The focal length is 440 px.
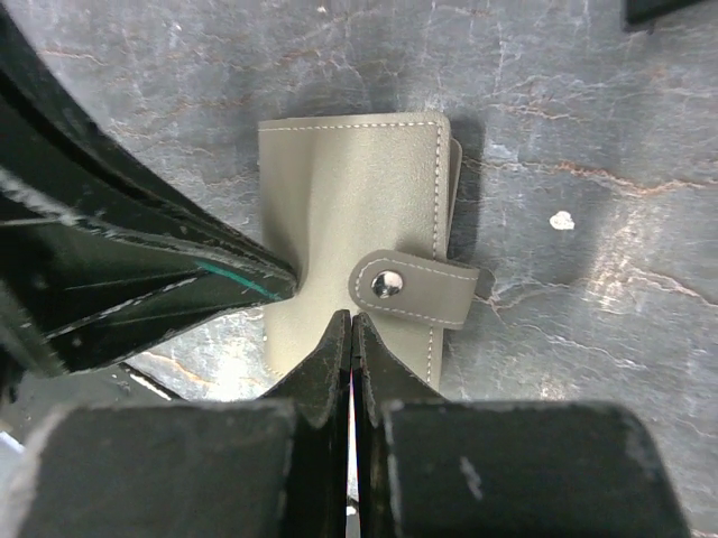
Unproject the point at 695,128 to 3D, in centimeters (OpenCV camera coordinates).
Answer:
(9.4, -4.0, 12.1)

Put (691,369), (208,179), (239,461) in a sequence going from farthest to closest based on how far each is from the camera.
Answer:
1. (208,179)
2. (691,369)
3. (239,461)

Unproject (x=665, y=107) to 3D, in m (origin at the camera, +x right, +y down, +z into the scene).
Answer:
(0.087, -0.046, 0.123)

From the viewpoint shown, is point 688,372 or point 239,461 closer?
point 239,461

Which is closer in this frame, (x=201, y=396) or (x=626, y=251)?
(x=626, y=251)

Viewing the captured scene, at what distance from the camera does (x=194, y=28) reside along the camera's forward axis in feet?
0.601

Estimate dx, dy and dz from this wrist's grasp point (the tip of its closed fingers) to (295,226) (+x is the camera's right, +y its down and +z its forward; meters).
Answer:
(-0.021, -0.034, 0.016)

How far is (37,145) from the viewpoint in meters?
0.098

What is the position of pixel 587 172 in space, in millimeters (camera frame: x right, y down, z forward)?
(71, -30, 135)

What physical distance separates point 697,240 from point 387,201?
92 mm

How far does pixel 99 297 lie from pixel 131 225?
33 millimetres

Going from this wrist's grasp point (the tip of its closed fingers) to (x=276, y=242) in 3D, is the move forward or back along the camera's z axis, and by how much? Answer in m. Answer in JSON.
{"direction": "forward", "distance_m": 0.024}

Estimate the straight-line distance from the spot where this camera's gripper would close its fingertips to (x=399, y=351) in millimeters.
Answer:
26

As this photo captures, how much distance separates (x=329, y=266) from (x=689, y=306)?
0.381 feet

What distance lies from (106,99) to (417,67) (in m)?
0.159

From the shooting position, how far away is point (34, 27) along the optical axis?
8.82 inches

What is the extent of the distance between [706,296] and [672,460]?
2.21 inches

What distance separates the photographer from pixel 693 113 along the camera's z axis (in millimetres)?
121

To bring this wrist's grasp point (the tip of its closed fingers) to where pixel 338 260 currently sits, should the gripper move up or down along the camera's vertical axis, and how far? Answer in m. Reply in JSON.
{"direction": "up", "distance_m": 0.021}

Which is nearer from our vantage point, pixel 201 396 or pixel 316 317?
pixel 316 317

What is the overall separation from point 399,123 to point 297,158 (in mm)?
39

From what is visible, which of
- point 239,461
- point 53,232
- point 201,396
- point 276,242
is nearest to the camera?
point 239,461

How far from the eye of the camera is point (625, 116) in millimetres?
127

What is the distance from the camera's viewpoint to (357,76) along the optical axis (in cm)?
15.8

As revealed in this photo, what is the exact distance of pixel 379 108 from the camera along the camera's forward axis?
6.20 inches

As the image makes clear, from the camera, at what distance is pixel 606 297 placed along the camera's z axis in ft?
0.460

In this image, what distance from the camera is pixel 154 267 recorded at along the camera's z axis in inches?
5.33
